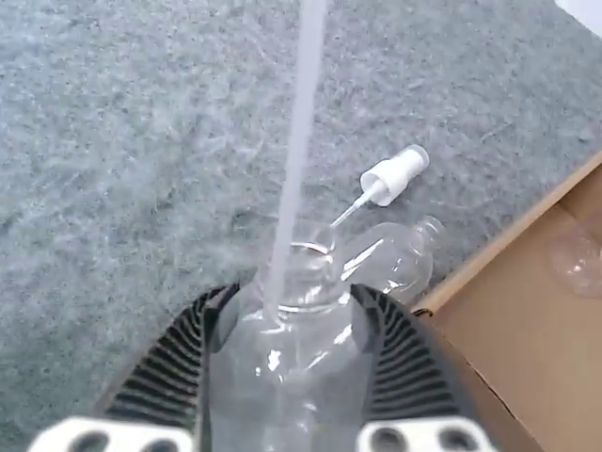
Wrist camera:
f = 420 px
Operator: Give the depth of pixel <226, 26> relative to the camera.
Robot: Pixel <226, 26> sits about 30.1 cm away.
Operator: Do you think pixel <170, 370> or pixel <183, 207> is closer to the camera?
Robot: Pixel <170, 370> is closer.
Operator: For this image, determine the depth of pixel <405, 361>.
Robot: Approximately 9.8 cm.
